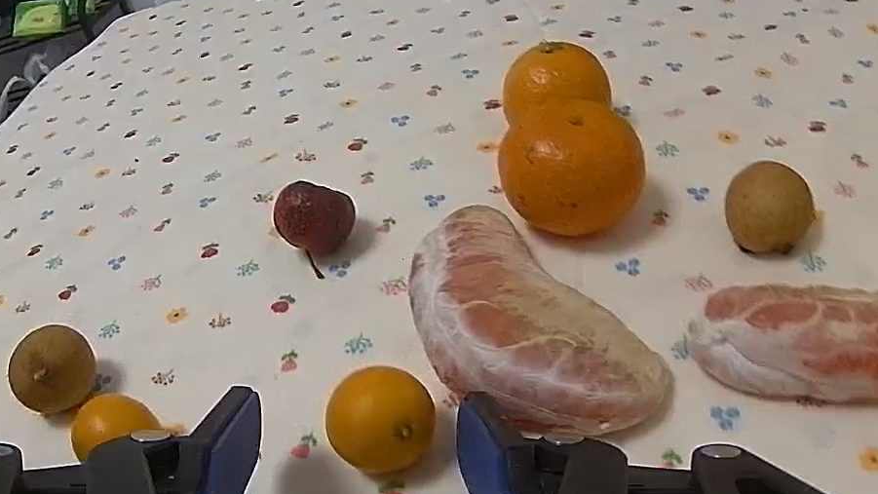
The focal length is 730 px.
Prompt: Would the left-right distance between the brown round fruit seen at column 52, row 371 and the small orange fruit seen at column 571, row 165 start shrinking if the brown round fruit seen at column 52, row 371 rolled toward the right of the picture?
Response: yes

Prompt: Of the brown round fruit seen at column 52, row 371 and the small orange fruit seen at column 571, row 165, how many sit further left in the photo than the small orange fruit seen at column 571, row 165: none or one?
Response: one

Prompt: With scissors working up from the picture's bottom, which of the brown round fruit seen at column 52, row 371 or the small orange fruit seen at column 571, row 165 do they reach first?
Response: the brown round fruit

